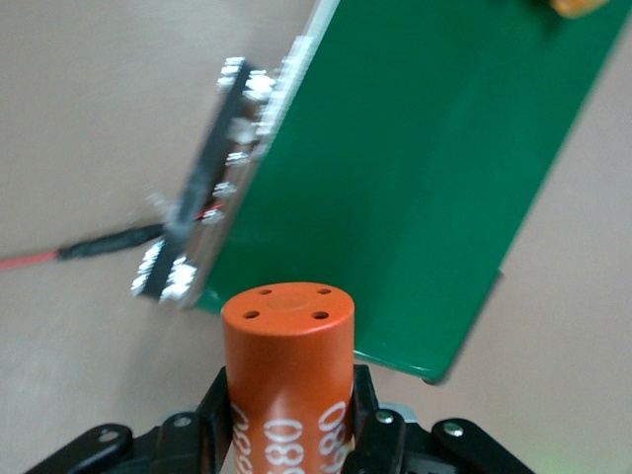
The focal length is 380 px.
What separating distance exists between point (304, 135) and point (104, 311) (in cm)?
16.5

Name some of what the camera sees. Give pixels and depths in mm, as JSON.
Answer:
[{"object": "orange cylinder", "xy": [287, 367], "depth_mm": 113}]

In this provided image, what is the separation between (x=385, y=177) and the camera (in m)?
0.187

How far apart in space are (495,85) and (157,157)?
18.7 cm

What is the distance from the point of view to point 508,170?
0.666 ft

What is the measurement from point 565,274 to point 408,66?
0.838 feet

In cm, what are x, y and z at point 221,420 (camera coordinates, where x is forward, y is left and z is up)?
(12.9, 3.3, -6.1)

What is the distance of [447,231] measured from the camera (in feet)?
0.667

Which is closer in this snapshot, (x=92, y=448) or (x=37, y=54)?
(x=92, y=448)

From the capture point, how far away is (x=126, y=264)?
0.229 m

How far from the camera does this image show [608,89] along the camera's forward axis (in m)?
0.298

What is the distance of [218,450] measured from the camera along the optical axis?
0.125 metres

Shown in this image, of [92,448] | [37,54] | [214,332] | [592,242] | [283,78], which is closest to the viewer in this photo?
[92,448]

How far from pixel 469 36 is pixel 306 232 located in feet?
0.400

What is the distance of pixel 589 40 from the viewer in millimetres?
197

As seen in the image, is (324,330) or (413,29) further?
(413,29)

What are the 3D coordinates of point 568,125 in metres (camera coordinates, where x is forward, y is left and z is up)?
(0.205, -0.135, 0.062)

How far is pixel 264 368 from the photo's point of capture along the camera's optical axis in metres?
0.115
